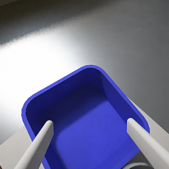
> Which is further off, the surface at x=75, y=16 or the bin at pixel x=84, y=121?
the surface at x=75, y=16
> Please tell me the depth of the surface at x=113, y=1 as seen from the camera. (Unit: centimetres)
46.4 cm
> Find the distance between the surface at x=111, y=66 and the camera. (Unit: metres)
0.342 m
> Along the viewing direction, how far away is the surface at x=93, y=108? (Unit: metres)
0.286 m
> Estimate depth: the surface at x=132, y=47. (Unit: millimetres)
370 mm
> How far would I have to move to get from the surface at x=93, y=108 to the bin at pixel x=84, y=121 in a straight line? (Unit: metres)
0.036 m
